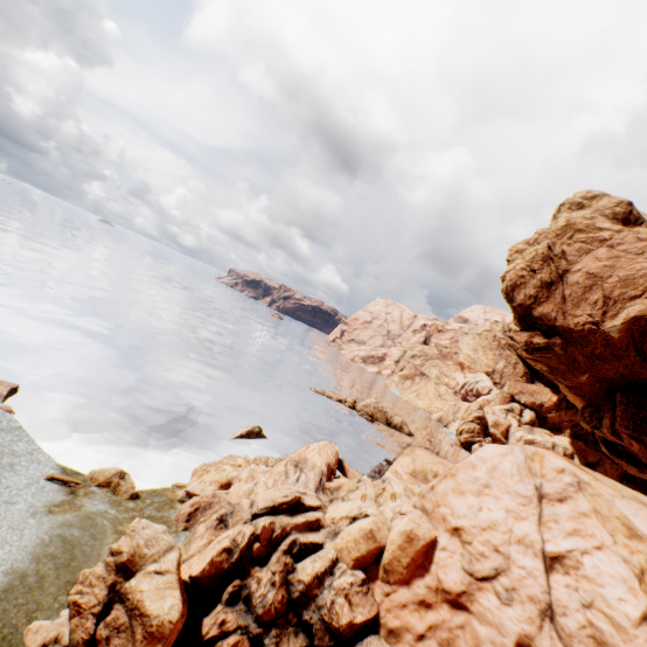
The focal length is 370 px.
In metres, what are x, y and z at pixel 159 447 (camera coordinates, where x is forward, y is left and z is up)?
(23.83, 10.29, -7.79)

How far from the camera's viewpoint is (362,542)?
1324 cm

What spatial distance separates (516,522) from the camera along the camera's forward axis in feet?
38.9

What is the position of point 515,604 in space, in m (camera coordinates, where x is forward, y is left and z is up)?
(11.14, -5.65, -8.25)

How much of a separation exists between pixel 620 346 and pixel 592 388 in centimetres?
931

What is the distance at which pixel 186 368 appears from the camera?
4149cm

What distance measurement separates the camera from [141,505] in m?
17.9

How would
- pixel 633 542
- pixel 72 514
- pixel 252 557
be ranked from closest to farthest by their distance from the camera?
pixel 633 542, pixel 252 557, pixel 72 514

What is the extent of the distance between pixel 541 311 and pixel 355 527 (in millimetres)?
35141

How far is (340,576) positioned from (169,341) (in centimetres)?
4217

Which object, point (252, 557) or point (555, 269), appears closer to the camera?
point (252, 557)

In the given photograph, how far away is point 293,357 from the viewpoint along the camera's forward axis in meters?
80.2

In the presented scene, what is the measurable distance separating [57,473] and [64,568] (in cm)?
650

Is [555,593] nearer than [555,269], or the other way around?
[555,593]

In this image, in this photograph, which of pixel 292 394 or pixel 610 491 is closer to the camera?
pixel 610 491

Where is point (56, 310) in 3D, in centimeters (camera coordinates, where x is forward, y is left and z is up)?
(4119, 2909, 148)

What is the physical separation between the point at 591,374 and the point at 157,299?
7200 centimetres

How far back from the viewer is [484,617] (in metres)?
11.5

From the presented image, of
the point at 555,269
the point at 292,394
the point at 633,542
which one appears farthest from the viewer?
the point at 292,394

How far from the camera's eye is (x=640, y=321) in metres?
30.9

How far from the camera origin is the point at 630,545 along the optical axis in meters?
10.2

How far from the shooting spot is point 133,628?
1050 centimetres

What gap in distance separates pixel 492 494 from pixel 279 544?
24.9 ft
